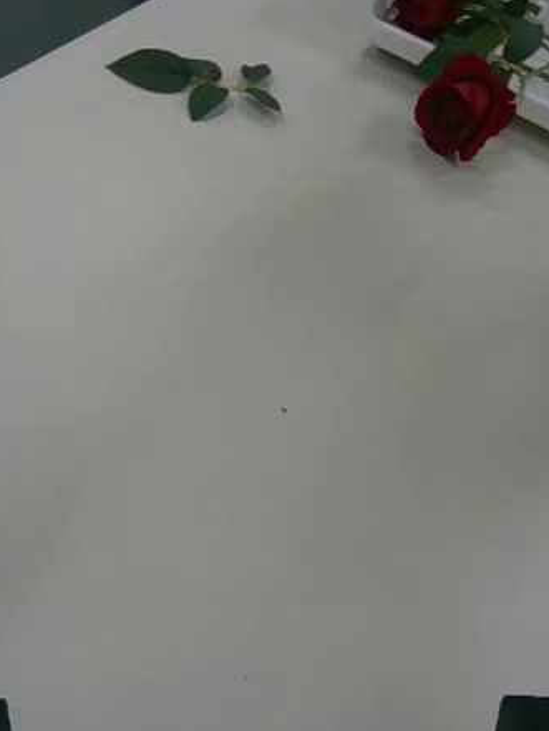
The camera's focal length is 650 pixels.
> From this vantage point, how far off is the surface at (539, 327)?
54.1 cm
> How far into the scene is the surface at (422, 372), counting from the camera?
48.0 cm
> Report the depth value at the surface at (496, 594).
39.0 cm
> Compare the surface at (123, 587) with the surface at (360, 524): which one is closer to the camera?
the surface at (123, 587)
> i need the depth for the surface at (67, 723)
29.4 cm
> What's the camera's distance to the surface at (45, 614)?
32.0 cm
